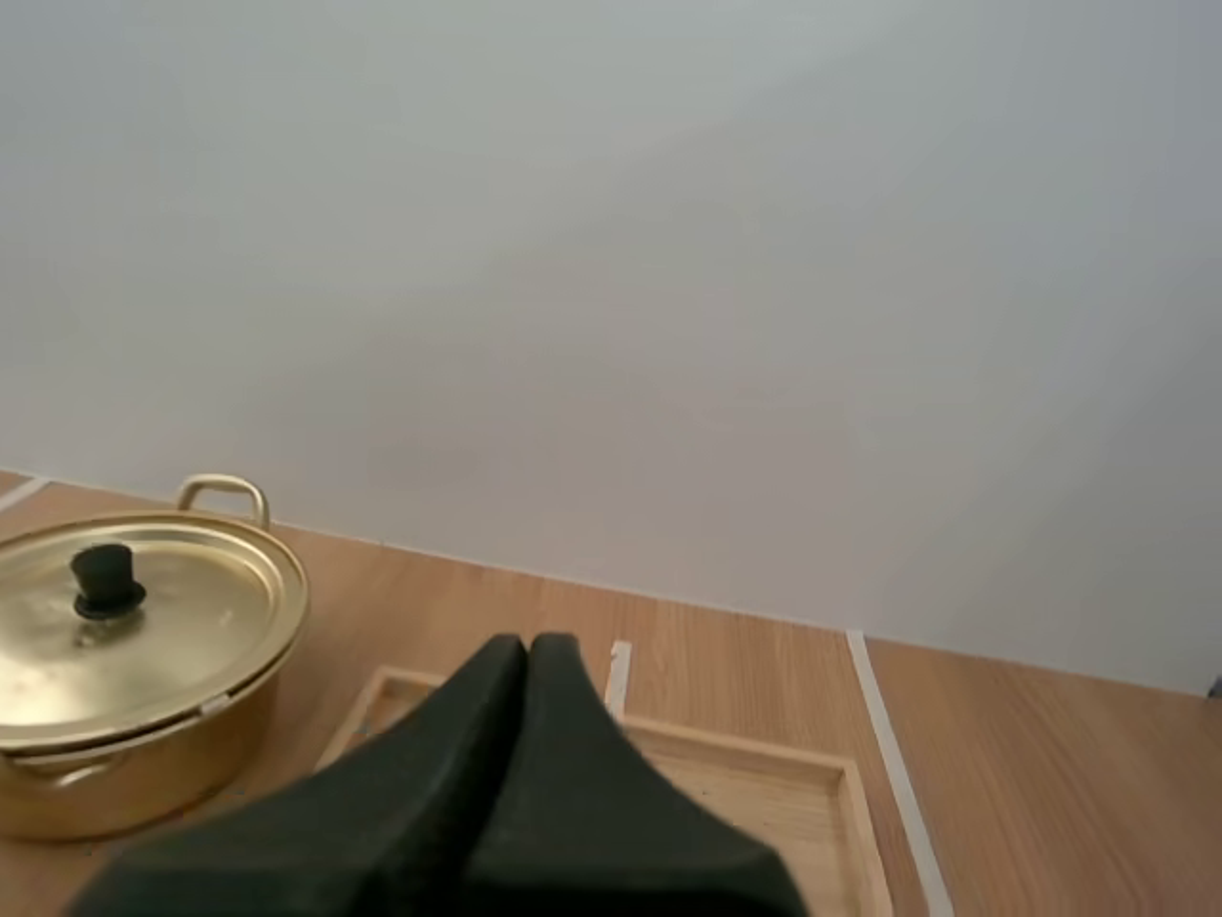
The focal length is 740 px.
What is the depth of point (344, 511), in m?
0.540
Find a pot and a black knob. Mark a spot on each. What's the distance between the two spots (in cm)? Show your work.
Pot: at (149, 625), depth ≈ 32.6 cm
Black knob: at (111, 593), depth ≈ 32.3 cm
Offset in the image plane ≈ 2.1 cm
Depth offset = 32.6 - 32.3 = 0.3 cm
Distance = sqrt(offset in the image plane^2 + depth offset^2) = sqrt(2.1^2 + 0.3^2) = 2.1 cm
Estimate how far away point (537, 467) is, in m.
0.509
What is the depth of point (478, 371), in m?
0.485
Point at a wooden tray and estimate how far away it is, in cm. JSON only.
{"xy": [799, 801], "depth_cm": 37.6}
